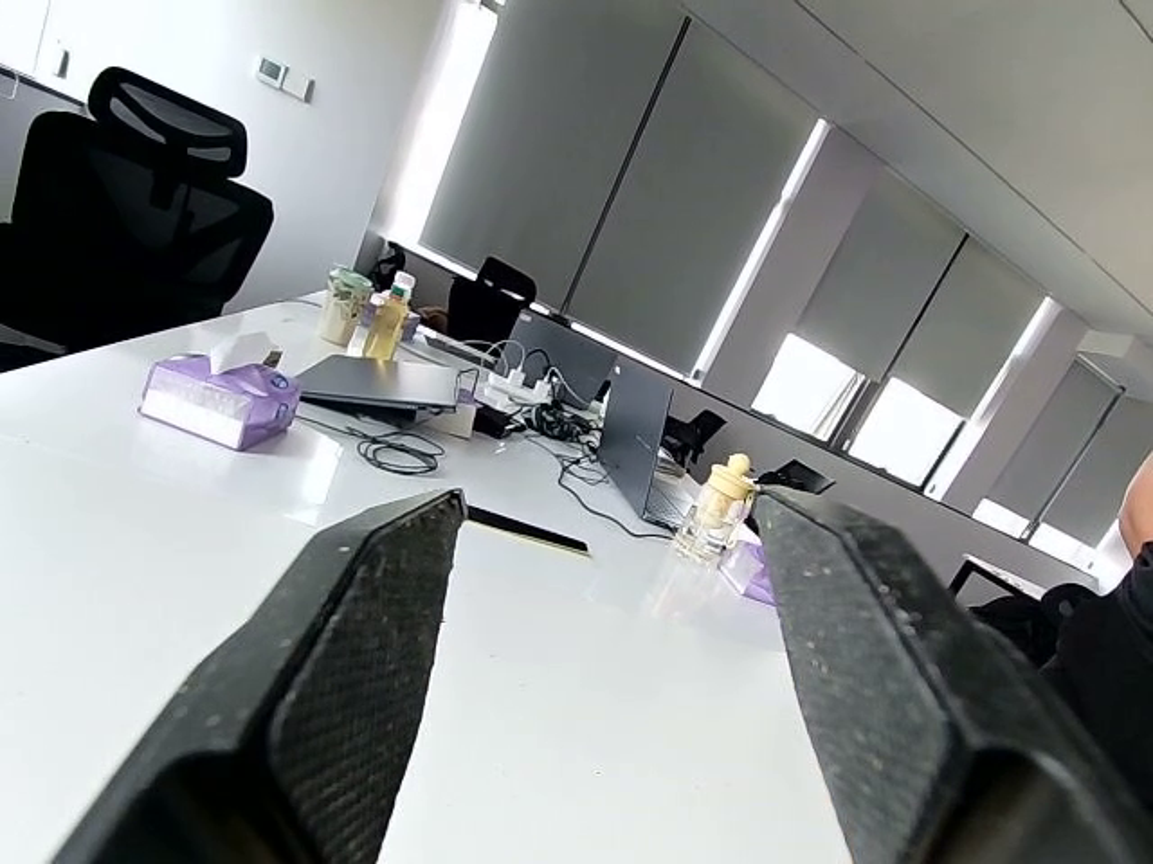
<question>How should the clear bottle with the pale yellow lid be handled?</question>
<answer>It should be grasped gently around its body and kept upright.</answer>
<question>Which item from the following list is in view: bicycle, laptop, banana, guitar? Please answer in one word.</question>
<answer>Laptop</answer>
<question>What gripper opening do I need for the purple tissue box @ (x=217, y=400) in centimetres? Reply in plain English.</question>
<answer>Maybe 7.5 cm.</answer>
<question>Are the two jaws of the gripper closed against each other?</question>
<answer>No, they are apart.</answer>
